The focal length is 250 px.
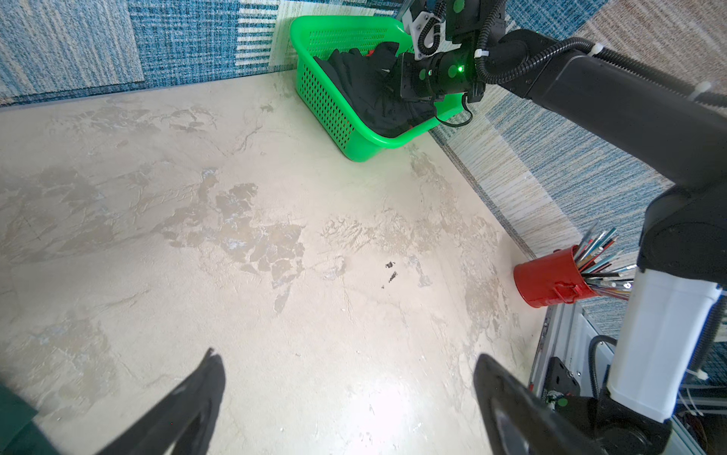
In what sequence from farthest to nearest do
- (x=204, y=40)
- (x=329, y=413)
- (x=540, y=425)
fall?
(x=204, y=40), (x=329, y=413), (x=540, y=425)

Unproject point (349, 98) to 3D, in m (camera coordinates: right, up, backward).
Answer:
(-0.001, 0.210, -0.471)

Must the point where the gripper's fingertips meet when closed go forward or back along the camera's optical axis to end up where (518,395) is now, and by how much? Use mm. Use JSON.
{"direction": "back", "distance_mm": 23}

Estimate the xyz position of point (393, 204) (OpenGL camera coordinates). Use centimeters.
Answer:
(8.2, 2.8, -47.7)

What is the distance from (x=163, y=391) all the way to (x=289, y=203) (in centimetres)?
24.0

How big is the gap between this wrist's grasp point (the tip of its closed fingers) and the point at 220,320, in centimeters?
24.1

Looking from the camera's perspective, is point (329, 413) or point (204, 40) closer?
point (329, 413)

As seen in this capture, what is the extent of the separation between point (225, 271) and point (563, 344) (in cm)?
65.8

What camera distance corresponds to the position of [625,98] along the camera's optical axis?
253 millimetres

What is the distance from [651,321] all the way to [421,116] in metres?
0.427

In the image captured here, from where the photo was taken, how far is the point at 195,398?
3.00 inches

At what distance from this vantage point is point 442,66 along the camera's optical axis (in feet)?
1.237

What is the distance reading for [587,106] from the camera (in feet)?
0.895

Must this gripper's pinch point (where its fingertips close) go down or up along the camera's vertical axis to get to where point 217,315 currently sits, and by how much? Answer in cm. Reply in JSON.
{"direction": "down", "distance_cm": 4.8}

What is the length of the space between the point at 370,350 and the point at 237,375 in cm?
16.3

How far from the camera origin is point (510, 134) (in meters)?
0.572

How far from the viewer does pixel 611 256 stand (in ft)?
1.718

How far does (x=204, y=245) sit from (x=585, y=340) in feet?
2.553

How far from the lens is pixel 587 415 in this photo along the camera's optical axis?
0.376 metres

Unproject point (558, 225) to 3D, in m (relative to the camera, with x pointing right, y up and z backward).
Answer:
(0.470, -0.011, -0.570)

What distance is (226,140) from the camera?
1.240 ft

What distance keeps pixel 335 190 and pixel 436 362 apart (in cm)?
29.2

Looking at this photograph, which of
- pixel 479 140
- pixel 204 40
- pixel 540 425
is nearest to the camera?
pixel 540 425

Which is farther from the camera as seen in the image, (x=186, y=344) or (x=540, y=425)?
(x=186, y=344)

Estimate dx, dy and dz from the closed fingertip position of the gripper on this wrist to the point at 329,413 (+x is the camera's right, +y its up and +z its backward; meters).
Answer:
(-0.022, -0.156, -0.196)

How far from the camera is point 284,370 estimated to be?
28.9 centimetres
